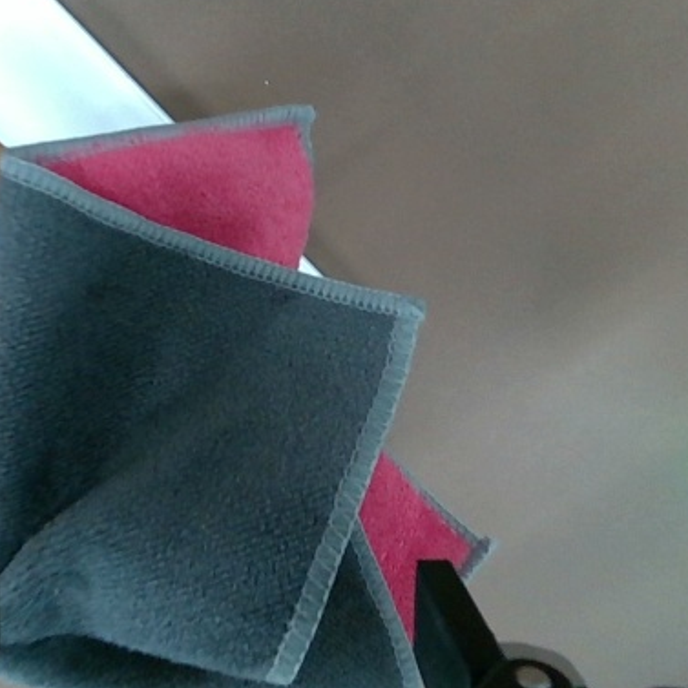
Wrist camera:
Give me the depth of the tray at (28, 59). In mm, please. -> 262
Sideways adjustment for the tray at (28, 59) in mm? Use signs: + is right. -> -74
